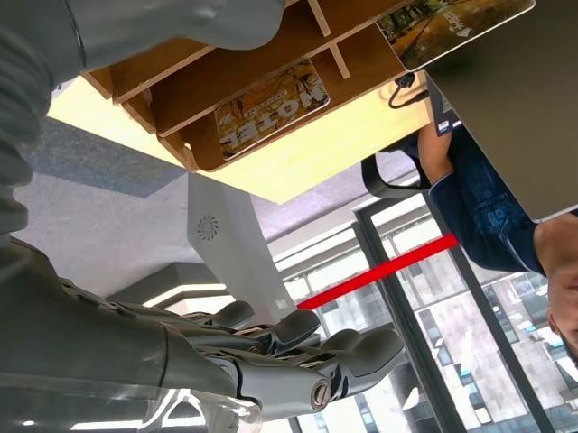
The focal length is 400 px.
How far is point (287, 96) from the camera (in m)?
0.187
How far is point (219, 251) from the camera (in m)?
1.525
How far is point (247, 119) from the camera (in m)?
0.191
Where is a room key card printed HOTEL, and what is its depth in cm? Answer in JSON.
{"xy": [289, 95], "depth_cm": 18.6}
